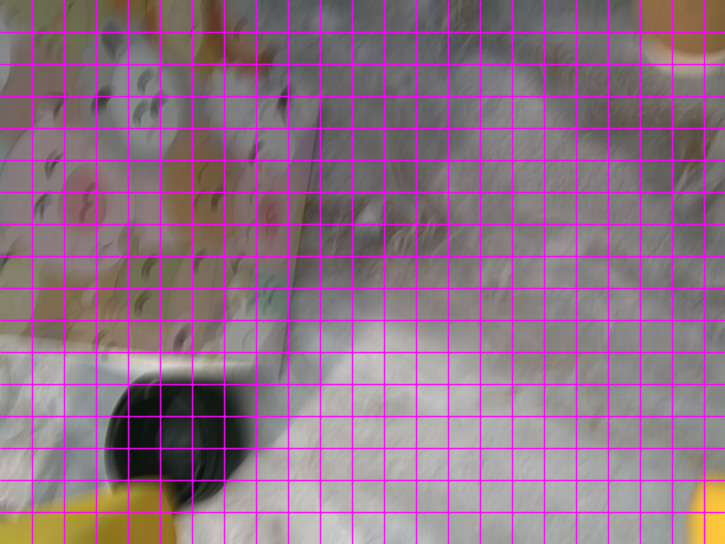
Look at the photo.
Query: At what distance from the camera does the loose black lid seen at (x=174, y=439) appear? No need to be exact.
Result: approximately 36 cm
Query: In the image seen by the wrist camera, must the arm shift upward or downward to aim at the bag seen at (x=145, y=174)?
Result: up
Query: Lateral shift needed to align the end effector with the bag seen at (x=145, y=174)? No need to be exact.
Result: left by 14 cm
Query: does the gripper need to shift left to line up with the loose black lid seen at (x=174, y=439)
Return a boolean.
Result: true
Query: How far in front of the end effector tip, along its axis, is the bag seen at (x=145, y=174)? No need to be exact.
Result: approximately 19 cm
